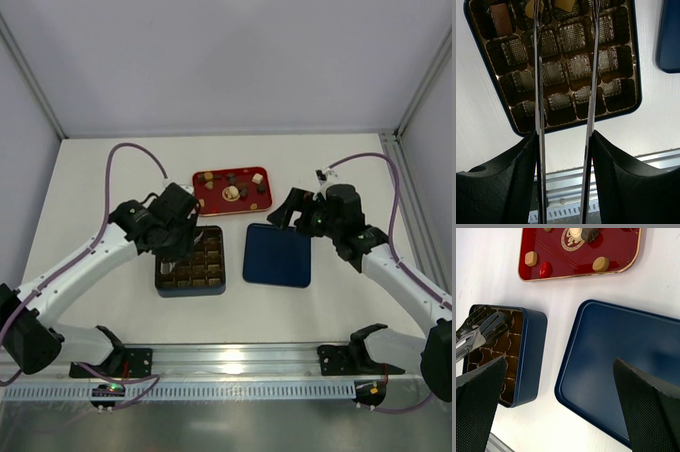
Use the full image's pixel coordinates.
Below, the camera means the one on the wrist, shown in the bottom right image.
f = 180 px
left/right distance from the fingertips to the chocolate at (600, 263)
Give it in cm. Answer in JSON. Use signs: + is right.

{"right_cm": 6.0}

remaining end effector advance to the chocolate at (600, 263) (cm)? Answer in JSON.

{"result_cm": 18.5}

